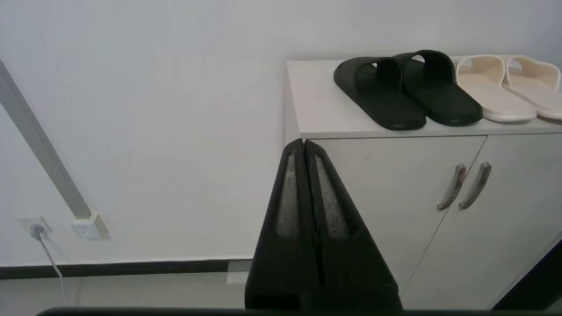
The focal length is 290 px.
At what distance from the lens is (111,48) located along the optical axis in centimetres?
55.1

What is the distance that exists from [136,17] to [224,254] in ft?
2.393

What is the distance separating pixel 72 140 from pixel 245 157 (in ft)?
1.335

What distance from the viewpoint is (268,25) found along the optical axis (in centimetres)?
54.9

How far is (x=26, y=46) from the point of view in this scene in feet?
1.767

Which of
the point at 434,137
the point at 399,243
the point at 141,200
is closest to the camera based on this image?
the point at 434,137

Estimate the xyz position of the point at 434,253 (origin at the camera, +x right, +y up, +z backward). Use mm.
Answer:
(308, -181, -557)

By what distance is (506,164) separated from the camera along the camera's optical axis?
16.64 inches

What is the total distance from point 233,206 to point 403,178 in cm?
52.4

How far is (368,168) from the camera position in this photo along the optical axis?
399 mm

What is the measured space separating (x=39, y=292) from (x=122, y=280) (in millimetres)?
263

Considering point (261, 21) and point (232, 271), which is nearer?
point (261, 21)

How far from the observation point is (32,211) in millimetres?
789

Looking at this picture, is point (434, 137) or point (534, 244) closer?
point (434, 137)

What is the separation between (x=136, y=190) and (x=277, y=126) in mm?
420

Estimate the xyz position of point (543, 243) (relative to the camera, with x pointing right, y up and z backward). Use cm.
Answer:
(52.9, -16.4, -55.9)

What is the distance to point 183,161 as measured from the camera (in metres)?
0.721

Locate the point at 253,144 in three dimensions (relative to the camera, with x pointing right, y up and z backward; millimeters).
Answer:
(-62, 43, -701)

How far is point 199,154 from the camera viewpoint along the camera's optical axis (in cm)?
71.1

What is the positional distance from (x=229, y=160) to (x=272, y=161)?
109 mm

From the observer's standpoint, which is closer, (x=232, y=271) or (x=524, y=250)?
(x=524, y=250)

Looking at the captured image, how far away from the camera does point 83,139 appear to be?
66.4 cm

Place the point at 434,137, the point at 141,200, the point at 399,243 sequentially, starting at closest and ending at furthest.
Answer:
1. the point at 434,137
2. the point at 399,243
3. the point at 141,200
